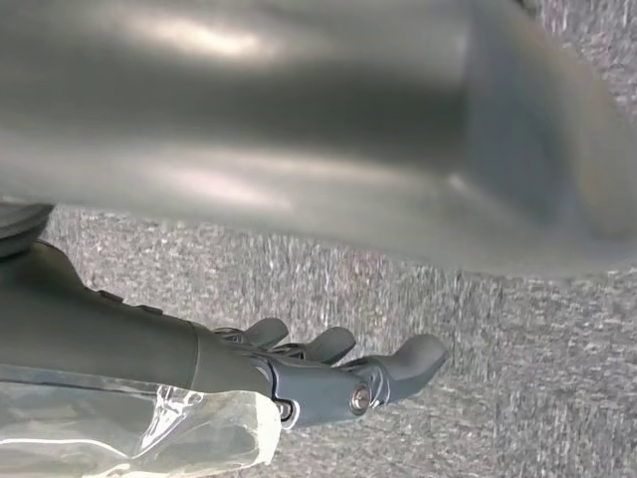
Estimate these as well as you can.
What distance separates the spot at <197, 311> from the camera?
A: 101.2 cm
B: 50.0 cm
A
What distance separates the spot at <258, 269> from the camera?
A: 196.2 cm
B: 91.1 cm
B
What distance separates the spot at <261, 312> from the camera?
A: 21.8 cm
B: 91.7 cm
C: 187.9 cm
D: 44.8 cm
B
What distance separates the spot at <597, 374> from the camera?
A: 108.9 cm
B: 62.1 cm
B
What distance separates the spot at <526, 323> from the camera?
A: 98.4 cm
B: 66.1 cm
B
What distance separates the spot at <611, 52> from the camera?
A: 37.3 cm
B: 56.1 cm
B
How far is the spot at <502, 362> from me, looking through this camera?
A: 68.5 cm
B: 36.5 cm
A
